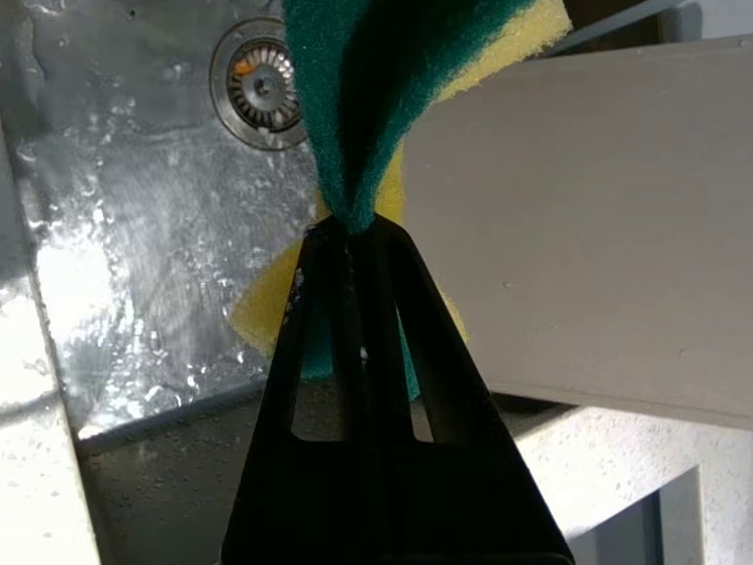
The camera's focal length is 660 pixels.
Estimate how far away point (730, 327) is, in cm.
32.5
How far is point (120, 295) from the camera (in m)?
0.544
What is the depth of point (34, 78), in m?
0.503
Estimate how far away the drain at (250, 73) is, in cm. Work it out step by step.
Real span: about 11.4 cm
Edge pixels: (241, 22), (265, 148)
Apparent span = sqrt((265 - 241)^2 + (148 - 22)^2) = 128 px
Depth = focal length * real span / apparent span = 660 * 11.4 / 128 = 58.8 cm
